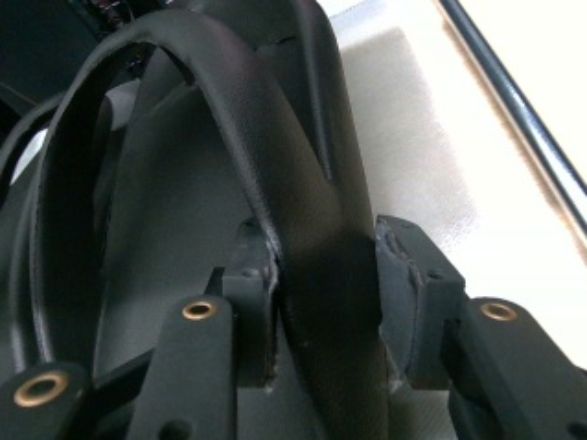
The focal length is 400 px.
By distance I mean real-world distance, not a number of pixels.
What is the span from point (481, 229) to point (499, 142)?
0.04 metres

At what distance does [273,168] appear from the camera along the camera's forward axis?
0.09 m

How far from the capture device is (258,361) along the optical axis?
0.245 ft

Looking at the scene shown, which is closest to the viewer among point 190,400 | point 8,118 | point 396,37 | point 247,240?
point 190,400

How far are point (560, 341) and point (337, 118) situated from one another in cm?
8.8

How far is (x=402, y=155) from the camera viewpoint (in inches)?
6.70

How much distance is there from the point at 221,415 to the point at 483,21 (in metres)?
0.22

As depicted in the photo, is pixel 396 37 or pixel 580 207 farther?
pixel 396 37

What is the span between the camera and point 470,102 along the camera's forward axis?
172 mm

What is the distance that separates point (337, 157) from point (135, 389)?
6.6cm

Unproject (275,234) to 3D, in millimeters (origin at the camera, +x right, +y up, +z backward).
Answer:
(-4, -3, -82)

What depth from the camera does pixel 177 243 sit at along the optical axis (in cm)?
17.0

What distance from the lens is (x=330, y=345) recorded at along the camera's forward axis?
0.08 m

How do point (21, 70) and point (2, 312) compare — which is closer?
point (2, 312)

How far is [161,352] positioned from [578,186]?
0.14 m

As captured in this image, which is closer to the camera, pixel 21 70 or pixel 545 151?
pixel 545 151

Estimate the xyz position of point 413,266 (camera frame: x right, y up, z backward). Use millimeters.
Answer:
(23, -9, -76)

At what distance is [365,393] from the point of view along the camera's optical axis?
8.6 centimetres

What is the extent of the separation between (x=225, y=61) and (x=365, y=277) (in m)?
0.06

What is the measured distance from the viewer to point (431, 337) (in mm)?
74

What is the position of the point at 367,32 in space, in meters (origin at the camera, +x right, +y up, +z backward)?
(0.043, 0.109, -0.232)

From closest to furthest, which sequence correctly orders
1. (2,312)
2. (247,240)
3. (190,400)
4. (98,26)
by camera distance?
1. (190,400)
2. (247,240)
3. (2,312)
4. (98,26)

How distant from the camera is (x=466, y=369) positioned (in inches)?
2.61
